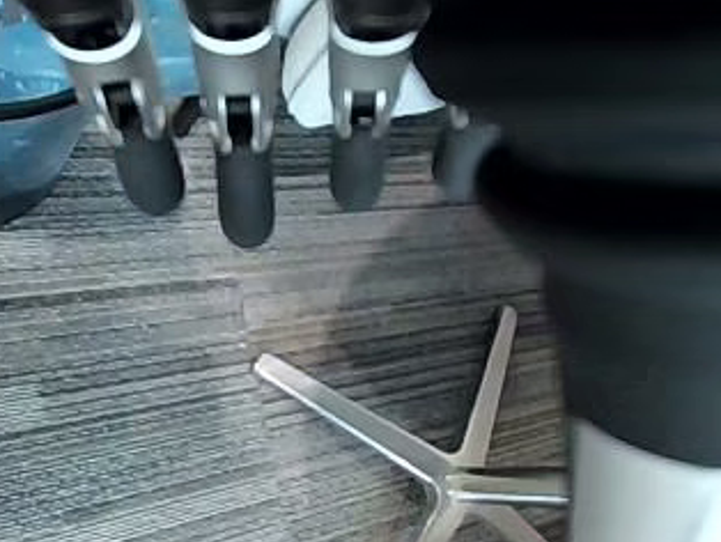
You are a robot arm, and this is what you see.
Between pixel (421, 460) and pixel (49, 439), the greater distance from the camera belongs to pixel (421, 460).
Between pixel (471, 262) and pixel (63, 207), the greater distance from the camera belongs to pixel (471, 262).
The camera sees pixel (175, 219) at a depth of 64.9 cm.
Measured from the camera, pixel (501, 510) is 69.3 cm away.
